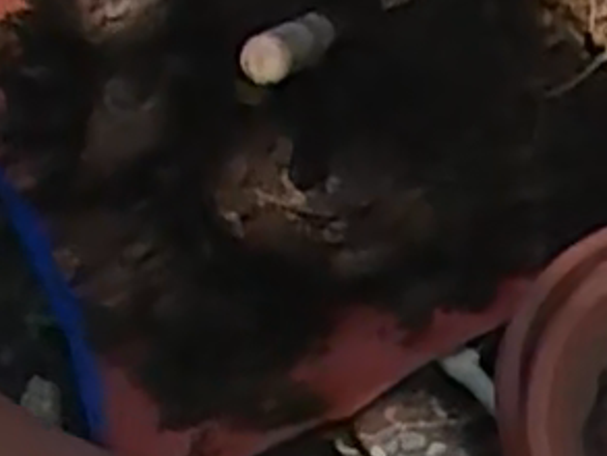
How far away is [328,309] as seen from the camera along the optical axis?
752 mm

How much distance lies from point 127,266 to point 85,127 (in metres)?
0.096

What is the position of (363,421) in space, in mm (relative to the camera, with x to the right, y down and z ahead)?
(34, 109, 750)

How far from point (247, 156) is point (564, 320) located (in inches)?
9.90

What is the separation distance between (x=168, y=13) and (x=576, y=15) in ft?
0.815

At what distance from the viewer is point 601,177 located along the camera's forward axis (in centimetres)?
77.9

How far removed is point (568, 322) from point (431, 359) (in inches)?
6.56

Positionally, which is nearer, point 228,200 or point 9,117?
point 228,200

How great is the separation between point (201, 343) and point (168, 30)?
0.629ft

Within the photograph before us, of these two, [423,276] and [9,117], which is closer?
[423,276]

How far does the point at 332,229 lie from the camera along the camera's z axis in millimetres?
752

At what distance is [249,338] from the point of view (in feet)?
2.482

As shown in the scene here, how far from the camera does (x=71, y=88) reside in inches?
33.20

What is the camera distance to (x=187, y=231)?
0.771 meters

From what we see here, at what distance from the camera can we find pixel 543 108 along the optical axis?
76.0cm

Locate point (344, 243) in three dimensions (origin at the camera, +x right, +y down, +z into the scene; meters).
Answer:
(0.024, 0.009, 0.752)

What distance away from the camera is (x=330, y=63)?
0.713m

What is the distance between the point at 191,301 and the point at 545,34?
264 millimetres

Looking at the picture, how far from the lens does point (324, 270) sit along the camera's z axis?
755 mm

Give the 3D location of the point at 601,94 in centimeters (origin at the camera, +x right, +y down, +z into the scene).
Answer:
(18.0, -8.0, 79.2)
